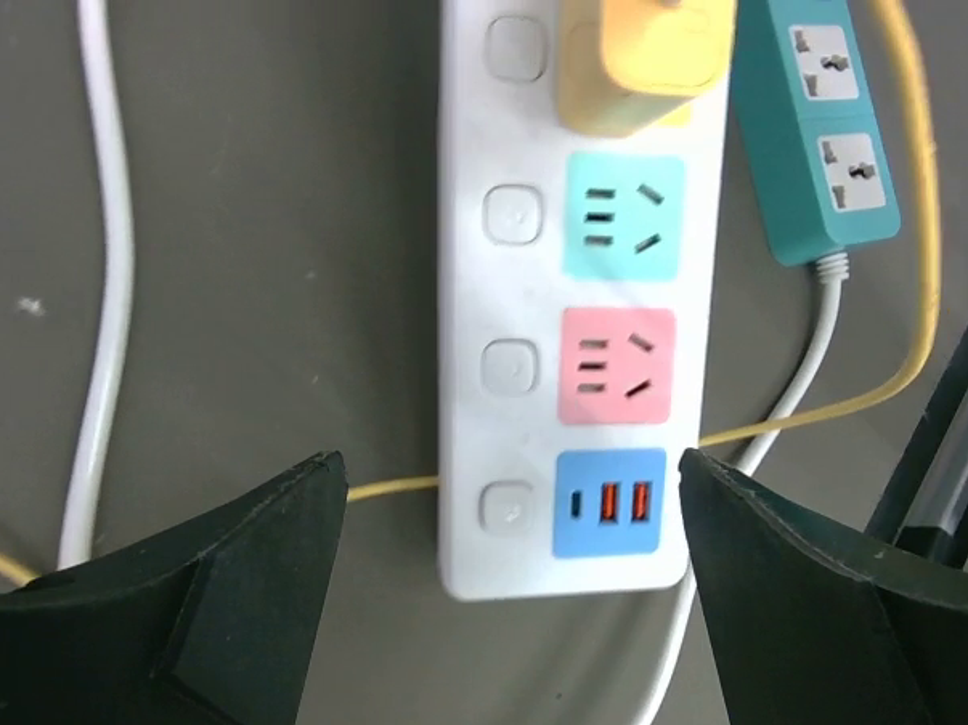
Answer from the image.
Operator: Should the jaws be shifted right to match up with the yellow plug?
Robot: Yes
